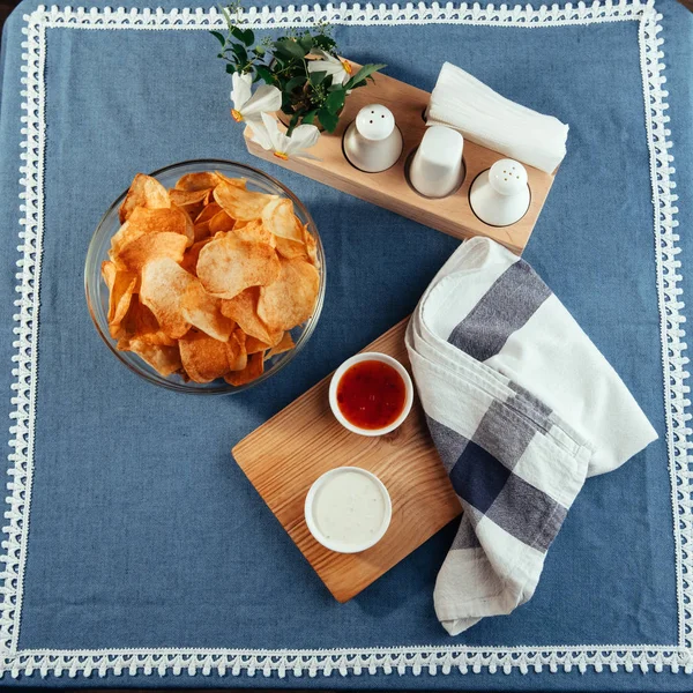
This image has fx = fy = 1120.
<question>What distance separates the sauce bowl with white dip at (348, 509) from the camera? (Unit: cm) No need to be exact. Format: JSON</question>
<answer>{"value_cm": 101}</answer>
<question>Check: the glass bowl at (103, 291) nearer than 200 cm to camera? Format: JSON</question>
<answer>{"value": true}</answer>
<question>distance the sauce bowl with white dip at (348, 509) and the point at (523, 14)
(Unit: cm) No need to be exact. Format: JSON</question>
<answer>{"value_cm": 50}</answer>
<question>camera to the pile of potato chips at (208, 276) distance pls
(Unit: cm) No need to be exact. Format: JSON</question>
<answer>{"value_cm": 91}</answer>
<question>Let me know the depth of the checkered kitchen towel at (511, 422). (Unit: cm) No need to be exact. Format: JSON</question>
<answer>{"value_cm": 99}</answer>
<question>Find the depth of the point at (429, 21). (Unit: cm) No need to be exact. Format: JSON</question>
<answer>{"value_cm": 108}</answer>
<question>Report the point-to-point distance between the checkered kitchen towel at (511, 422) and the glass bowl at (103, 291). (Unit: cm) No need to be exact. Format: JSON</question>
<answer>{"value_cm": 38}</answer>
